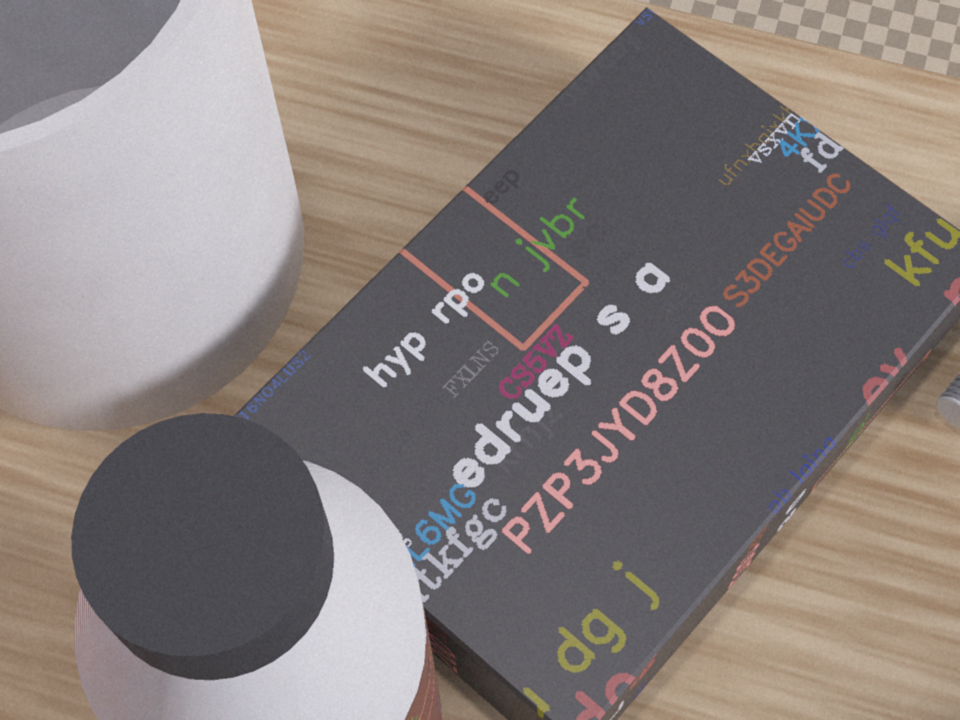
(1) Guess how far the bottle at column 242, row 585 is from the lens.
Solution: 19.4 centimetres
(2) How far away from the viewer does the spot at pixel column 412, row 708 sit?
Solution: 24.6 centimetres
(3) For this image, is the spot at pixel column 420, row 442 less than 10 centimetres away from the camera? Answer yes or no.
Solution: no
(4) Where along the depth axis is the spot at pixel column 77, row 324, counting from the camera?
Solution: 30.0 centimetres
(5) Work out how far the spot at pixel column 195, row 451 is from the camera's viewpoint.
Solution: 20.1 centimetres
(6) Which object lies further away from the lens, the spot at pixel column 583, row 448 or the spot at pixel column 292, row 127?
Solution: the spot at pixel column 292, row 127
(7) How far does the spot at pixel column 576, row 297 lie from the point of view of this shot?
Solution: 32.3 centimetres
